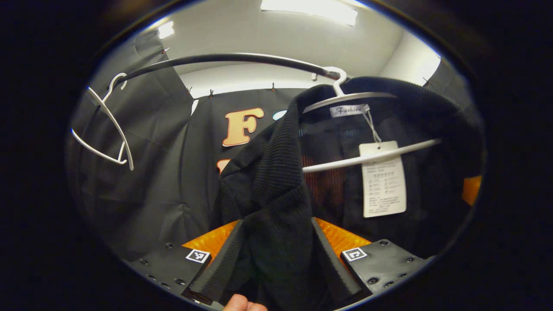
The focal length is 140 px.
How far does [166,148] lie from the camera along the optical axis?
68.6cm

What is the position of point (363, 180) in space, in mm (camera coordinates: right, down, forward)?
(88, 27, 119)

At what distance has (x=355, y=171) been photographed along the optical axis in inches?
4.96

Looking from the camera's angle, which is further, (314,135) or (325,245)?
(314,135)

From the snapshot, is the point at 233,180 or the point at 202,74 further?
the point at 202,74

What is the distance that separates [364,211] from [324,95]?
17.3 cm

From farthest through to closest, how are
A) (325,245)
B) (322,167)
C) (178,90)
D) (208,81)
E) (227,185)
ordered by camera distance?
(208,81)
(178,90)
(227,185)
(322,167)
(325,245)

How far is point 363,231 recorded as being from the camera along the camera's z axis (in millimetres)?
102

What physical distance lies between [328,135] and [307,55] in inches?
87.34

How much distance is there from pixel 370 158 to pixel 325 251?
103 millimetres

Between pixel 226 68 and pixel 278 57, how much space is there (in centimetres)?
220.4

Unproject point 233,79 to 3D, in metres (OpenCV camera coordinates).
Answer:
(-0.575, -1.206, 1.540)

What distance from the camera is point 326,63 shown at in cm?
156.2

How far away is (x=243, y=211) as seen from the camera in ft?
0.47

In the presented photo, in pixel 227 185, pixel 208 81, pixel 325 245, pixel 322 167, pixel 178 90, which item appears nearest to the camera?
pixel 325 245

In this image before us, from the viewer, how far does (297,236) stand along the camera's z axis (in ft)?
0.33

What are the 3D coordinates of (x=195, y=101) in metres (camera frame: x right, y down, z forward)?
(-0.737, -0.581, 1.011)

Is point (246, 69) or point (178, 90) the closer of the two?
point (178, 90)

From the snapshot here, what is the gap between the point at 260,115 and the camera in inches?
34.80

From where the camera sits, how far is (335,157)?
14.8 cm

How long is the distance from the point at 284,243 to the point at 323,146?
126 mm

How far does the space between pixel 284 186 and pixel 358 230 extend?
0.323ft

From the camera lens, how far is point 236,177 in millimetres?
171
